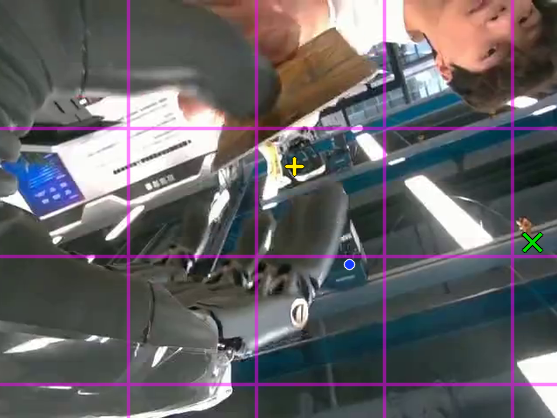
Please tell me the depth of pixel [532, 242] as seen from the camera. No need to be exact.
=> approximately 2.3 m
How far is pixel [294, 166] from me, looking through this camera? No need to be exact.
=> approximately 2.2 m
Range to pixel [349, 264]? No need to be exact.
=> approximately 2.3 m
